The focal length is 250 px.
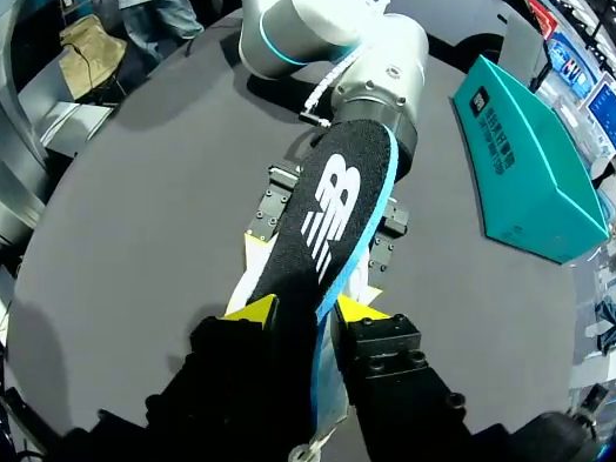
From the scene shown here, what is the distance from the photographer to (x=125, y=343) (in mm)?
176

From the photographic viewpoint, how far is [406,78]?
0.674ft

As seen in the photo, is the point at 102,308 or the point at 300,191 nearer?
the point at 300,191

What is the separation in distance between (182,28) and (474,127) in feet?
4.823

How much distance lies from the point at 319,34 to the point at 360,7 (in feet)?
0.222

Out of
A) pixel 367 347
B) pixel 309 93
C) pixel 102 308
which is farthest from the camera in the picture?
pixel 309 93

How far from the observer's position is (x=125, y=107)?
28.4cm

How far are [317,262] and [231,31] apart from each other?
23.59 inches

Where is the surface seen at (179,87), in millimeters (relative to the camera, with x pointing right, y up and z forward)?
(-211, 228, 317)

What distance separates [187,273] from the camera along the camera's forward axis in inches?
8.63

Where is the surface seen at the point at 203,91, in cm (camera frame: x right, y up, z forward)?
(-16.4, 21.5, 32.1)

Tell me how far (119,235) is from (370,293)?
26.1 centimetres

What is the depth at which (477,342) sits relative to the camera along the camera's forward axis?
0.772 feet

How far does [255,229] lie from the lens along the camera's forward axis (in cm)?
19.5

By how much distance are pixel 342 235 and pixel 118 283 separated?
0.760 feet

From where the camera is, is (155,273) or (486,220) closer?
(155,273)

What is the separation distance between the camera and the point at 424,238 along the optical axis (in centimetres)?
28.3

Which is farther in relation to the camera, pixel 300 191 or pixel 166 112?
pixel 166 112

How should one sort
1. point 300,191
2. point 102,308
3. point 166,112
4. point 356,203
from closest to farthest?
point 356,203 → point 300,191 → point 102,308 → point 166,112

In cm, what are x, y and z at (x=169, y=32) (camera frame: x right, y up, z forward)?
(-78.8, 109.5, 90.4)

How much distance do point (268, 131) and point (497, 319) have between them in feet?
1.336

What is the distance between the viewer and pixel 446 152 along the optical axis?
1.184ft

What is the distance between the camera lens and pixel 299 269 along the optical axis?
122mm
